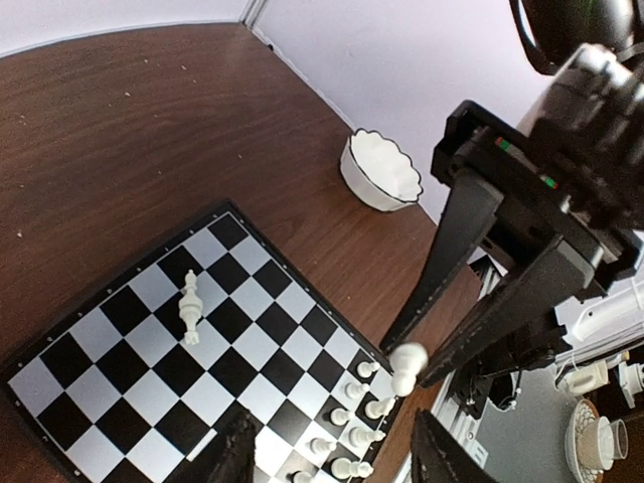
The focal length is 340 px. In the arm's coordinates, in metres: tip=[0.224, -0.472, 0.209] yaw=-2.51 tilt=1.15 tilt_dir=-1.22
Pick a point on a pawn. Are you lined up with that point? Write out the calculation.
Pawn: pixel (354, 389)
Where the gripper would land, going straight down: (203, 441)
Offset right in the picture ≈ 0.131 m
Offset up in the picture ≈ 0.063 m
Picture right, in the arm's axes = (cos(yaw), sin(yaw)) = (cos(-2.51), sin(-2.51)) = (-0.807, -0.590)
Picture up, in the arm's axes = (-sin(yaw), cos(yaw)) = (0.590, -0.807)
Move = offset right × picture right + offset up × picture up = 0.131 × (-0.807, -0.590) + 0.063 × (0.590, -0.807) = (-0.069, -0.128) m
Target = tip + move = (0.224, -0.472) + (-0.069, -0.128) = (0.155, -0.600) m
Distance to move = √((-0.069)² + (-0.128)²) = 0.145 m
Lined up (within 0.02 m)? 0.145 ≥ 0.02, so no
